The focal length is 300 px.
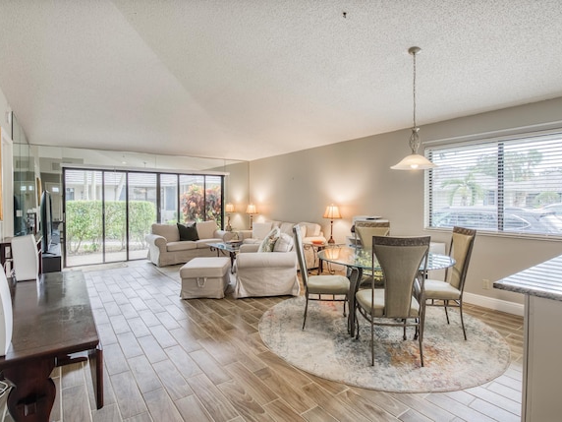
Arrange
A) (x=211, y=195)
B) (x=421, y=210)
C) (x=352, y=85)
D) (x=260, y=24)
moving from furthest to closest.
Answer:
(x=211, y=195) > (x=421, y=210) > (x=352, y=85) > (x=260, y=24)

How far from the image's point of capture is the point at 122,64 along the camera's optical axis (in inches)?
147

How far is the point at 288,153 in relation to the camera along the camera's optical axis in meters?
6.89

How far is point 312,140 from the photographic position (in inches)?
230

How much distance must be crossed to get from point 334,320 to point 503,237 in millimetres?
2300

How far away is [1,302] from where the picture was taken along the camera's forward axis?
1.21 meters

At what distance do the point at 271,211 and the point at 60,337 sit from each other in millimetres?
6171

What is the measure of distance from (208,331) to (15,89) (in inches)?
155

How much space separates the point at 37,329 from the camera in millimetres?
1445

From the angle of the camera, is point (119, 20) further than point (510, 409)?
Yes

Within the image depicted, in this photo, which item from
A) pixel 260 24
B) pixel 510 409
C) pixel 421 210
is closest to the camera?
pixel 510 409

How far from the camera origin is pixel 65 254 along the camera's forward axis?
19.8 ft

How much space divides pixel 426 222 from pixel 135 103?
4764mm

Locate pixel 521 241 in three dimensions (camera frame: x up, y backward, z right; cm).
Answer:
(-36, -353, 280)

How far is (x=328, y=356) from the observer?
2580 millimetres

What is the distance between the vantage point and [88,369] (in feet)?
7.99

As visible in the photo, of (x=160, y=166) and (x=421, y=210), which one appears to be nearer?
(x=421, y=210)

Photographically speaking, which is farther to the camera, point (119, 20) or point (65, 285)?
point (119, 20)

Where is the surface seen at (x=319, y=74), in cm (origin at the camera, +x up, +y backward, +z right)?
(162, -357, 46)

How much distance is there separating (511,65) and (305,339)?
328 centimetres

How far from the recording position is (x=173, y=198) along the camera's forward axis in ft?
23.9

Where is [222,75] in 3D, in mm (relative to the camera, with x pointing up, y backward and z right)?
(1758, -3889, -758)

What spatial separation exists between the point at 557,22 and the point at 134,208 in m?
7.18
